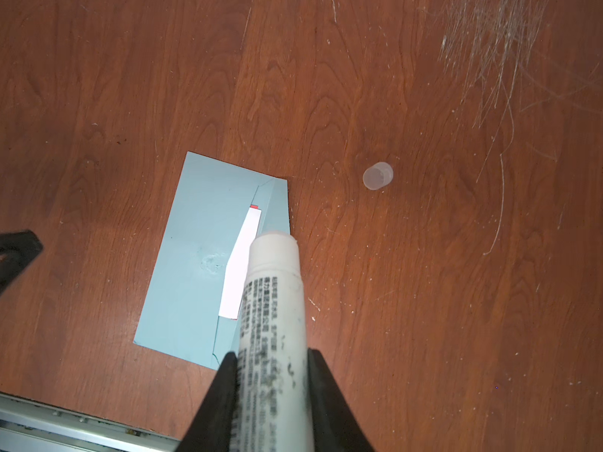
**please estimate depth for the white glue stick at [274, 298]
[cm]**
9.4

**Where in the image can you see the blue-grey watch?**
not in the image

